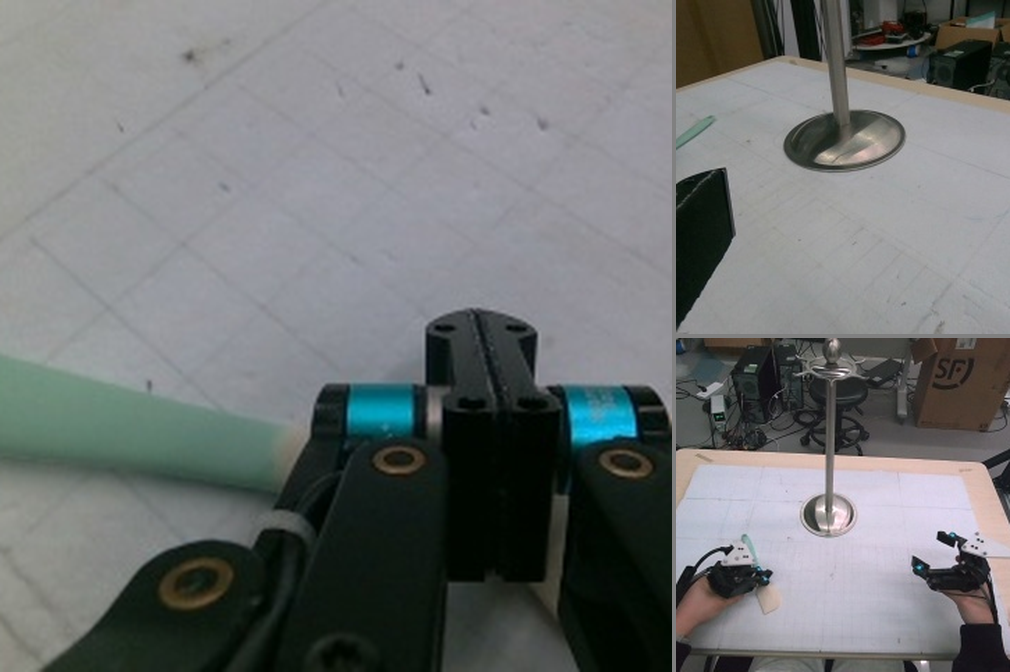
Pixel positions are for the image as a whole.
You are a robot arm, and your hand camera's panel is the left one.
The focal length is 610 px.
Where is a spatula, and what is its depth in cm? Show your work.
Pixel: (34, 407)
Edges: (46, 460), (61, 374)
Apparent span = sqrt((61 - 46)**2 + (460 - 374)**2) = 87 px
True span ~ 1.4 cm
Distance = focal length * true span / apparent span = 610 * 1.4 / 87 = 9.8 cm
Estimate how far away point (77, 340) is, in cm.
11.7
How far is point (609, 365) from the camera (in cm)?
11.7
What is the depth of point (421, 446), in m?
0.07
